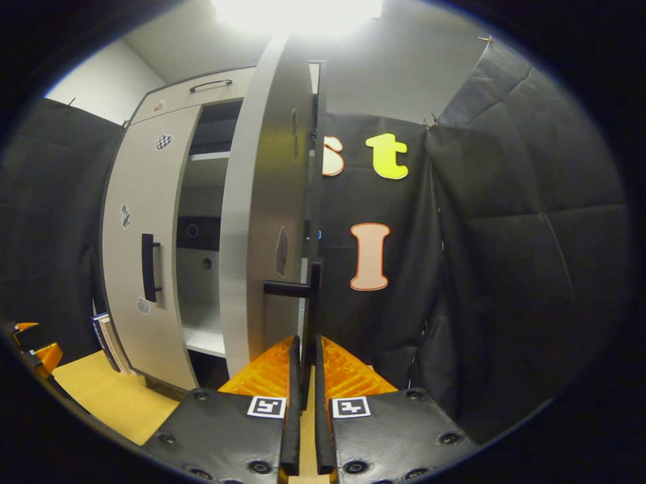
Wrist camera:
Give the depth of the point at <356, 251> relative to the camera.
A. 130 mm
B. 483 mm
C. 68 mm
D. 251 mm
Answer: D
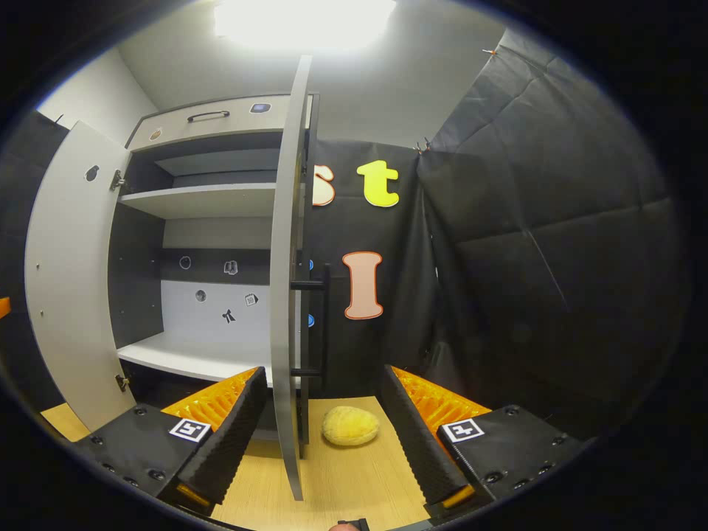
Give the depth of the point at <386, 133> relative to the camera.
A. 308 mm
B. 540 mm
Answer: A
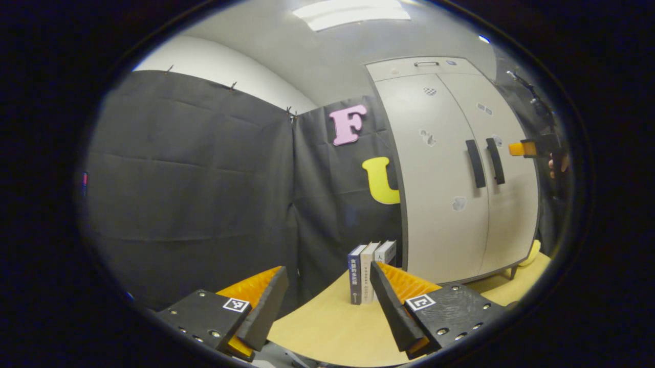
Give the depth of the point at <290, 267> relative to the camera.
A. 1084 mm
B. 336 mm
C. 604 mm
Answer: A
